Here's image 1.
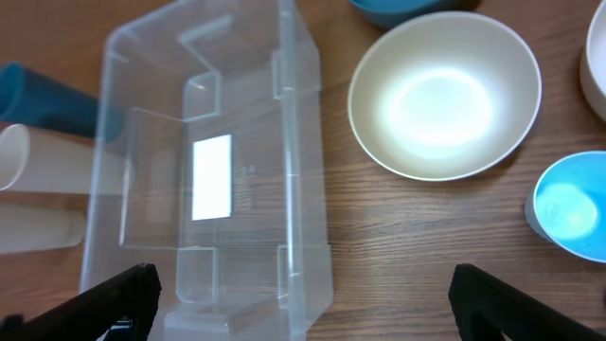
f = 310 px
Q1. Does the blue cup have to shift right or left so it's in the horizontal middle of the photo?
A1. left

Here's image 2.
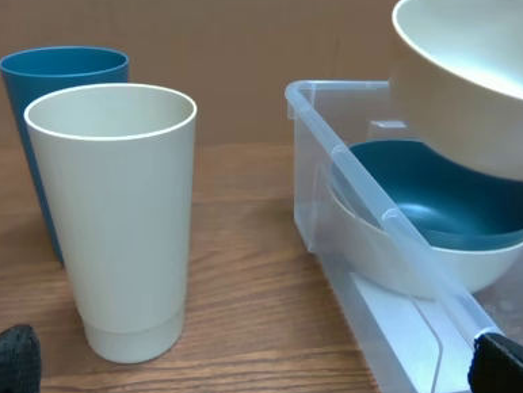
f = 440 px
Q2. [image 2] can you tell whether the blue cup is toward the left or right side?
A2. left

